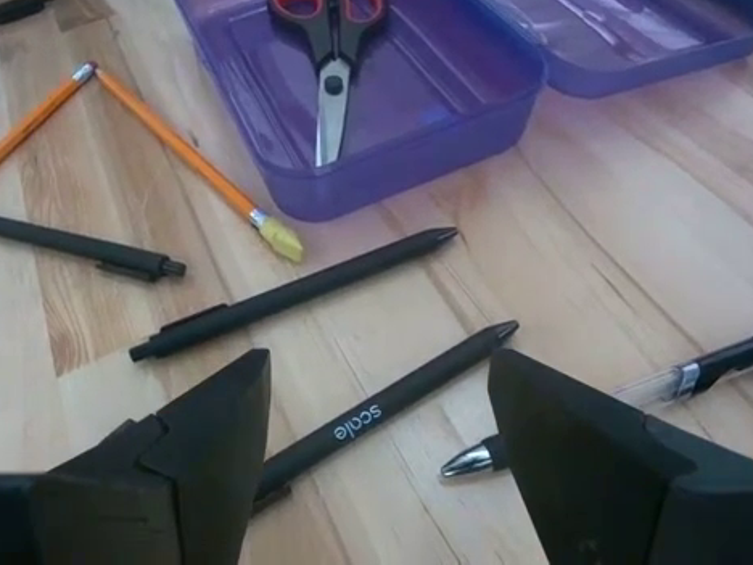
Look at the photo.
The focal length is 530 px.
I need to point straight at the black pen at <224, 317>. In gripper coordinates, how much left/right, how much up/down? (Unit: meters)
Left: 0.055 meters; down: 0.033 meters
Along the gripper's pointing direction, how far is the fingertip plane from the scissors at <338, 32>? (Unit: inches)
9.4 inches
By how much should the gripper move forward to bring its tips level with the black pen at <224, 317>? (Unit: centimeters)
9.7 centimeters
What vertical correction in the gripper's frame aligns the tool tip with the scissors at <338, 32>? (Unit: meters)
Up: 0.083 meters
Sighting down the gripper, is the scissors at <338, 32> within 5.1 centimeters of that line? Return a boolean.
False
